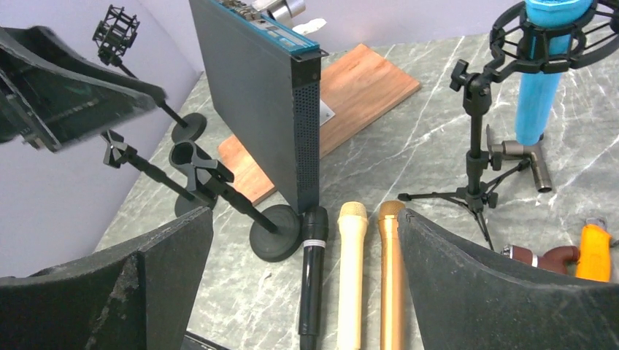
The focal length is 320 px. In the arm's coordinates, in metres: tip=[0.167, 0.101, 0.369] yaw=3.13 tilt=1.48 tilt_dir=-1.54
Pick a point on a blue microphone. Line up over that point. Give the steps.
Blue microphone: pixel (544, 80)
Going straight down, the gripper lands at: (416, 327)
Gap right in the picture ~ 0.182 m
Gap up in the picture ~ 0.179 m
Picture right, in the arm's axes = (cos(yaw), sin(yaw)) = (cos(3.13), sin(3.13)) = (-1.000, 0.012)
Picture up, in the arm's axes = (-sin(yaw), cos(yaw)) = (-0.012, -1.000)
Move = gap right * picture right + gap up * picture up = 0.182 * (-1.000, 0.012) + 0.179 * (-0.012, -1.000) = (-0.184, -0.177) m
Goal = tip + move = (0.167, 0.101) + (-0.184, -0.177) = (-0.017, -0.076) m
Distance to move = sqrt((-0.184)**2 + (-0.177)**2) = 0.255 m
Lined up before moving (within 0.02 m)? 0.255 >= 0.02, so no
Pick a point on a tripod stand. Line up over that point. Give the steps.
Tripod stand: pixel (476, 146)
Going straight down, the gripper lands at: (416, 327)
Gap right in the picture ~ 0.112 m
Gap up in the picture ~ 0.145 m
Picture right, in the arm's axes = (cos(yaw), sin(yaw)) = (cos(3.13), sin(3.13)) = (-1.000, 0.012)
Picture up, in the arm's axes = (-sin(yaw), cos(yaw)) = (-0.012, -1.000)
Move = gap right * picture right + gap up * picture up = 0.112 * (-1.000, 0.012) + 0.145 * (-0.012, -1.000) = (-0.114, -0.144) m
Goal = tip + move = (0.167, 0.101) + (-0.114, -0.144) = (0.053, -0.043) m
Distance to move = sqrt((-0.114)**2 + (-0.144)**2) = 0.184 m
Lined up before moving (within 0.02 m)? 0.184 >= 0.02, so no
